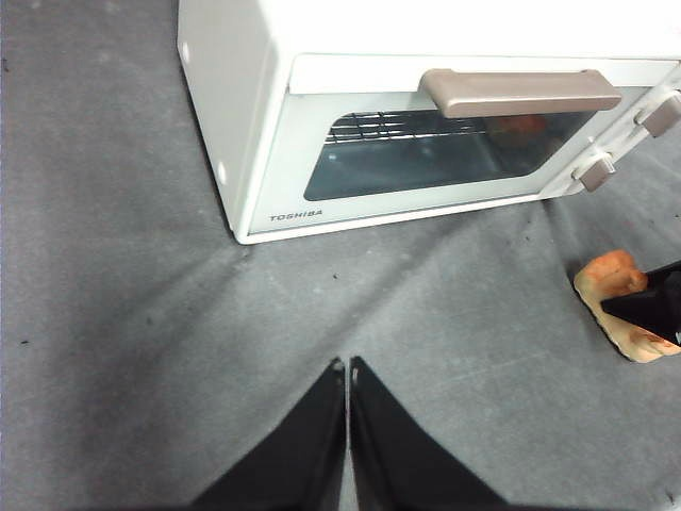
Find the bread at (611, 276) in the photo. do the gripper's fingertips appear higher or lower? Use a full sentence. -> In the photo, the gripper's fingertips appear lower than the bread at (611, 276).
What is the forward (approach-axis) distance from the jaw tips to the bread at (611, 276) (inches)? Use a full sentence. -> To be level with the bread at (611, 276), the gripper must still advance 12.0 in.
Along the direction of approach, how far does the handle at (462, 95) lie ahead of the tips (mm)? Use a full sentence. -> The axial distance from the jaws to the handle at (462, 95) is 160 mm.
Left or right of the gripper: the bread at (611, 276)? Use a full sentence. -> With respect to the fingers, the bread at (611, 276) is located on the right.
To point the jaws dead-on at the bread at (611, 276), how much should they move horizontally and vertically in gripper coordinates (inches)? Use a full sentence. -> The sideways and vertical offset from the gripper's axis to the bread at (611, 276) is 9.4 in to the right and 4.0 in down.
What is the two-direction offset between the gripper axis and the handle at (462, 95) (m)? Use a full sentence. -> The alignment correction needed for the handle at (462, 95) in the tool frame is 0.058 m to the right and 0.061 m up.
